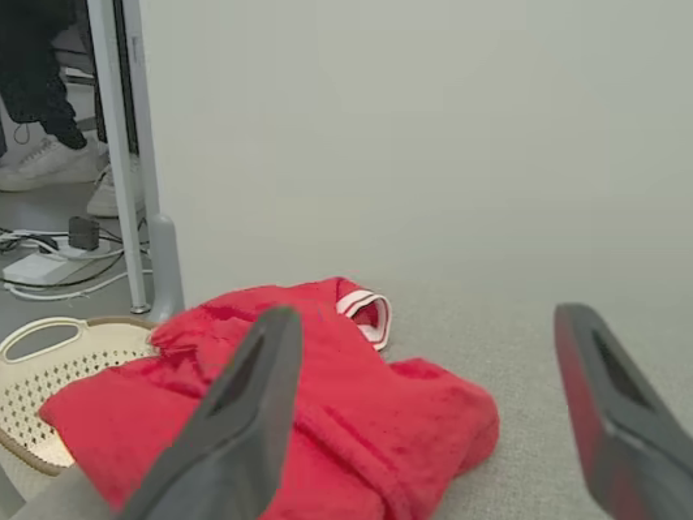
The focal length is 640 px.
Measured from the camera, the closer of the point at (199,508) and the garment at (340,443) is the point at (199,508).
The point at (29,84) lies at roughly 2.03 metres from the camera.
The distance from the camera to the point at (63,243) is 1.61 metres.
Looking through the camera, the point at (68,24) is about 1.96 metres away.
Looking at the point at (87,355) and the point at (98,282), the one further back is the point at (98,282).
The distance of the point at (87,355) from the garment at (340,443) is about 0.79 metres.
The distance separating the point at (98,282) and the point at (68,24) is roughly 0.91 metres.
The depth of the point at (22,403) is 0.91 metres.
